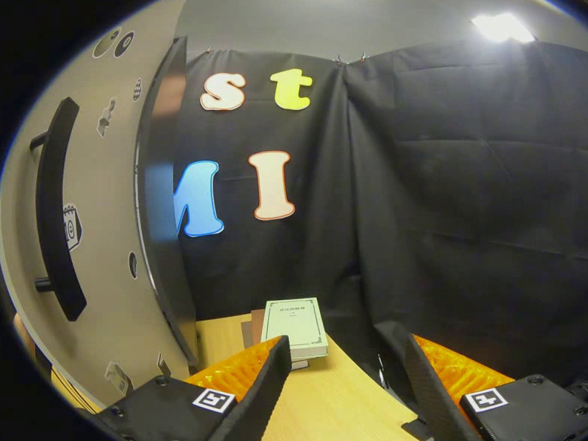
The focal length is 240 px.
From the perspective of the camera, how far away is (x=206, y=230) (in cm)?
76.2

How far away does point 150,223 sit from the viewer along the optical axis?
1.109ft

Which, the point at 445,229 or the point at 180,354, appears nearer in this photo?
the point at 180,354

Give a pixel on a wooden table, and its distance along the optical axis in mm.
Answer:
(323, 413), 303 mm

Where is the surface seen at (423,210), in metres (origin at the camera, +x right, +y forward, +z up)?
(0.397, 0.655, 0.042)

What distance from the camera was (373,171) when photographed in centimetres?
76.3

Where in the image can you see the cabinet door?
(108, 317)

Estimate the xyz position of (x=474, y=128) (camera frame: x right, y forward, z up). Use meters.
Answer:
(0.509, 0.504, 0.334)

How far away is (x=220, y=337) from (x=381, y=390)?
1.590 ft

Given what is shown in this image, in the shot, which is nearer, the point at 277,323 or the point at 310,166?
the point at 277,323

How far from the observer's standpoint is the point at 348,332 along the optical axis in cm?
77.3

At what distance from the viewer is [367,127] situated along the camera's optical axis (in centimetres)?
78.9

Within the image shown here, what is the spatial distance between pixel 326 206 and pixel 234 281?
0.440m

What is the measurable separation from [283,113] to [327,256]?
0.636 m

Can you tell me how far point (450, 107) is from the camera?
1.835 feet

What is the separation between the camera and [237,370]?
3.79 inches

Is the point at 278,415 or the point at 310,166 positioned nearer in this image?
the point at 278,415

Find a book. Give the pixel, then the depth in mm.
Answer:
(296,326), 514 mm

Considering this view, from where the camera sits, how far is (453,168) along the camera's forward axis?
56.6 centimetres

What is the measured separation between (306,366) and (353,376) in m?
0.113
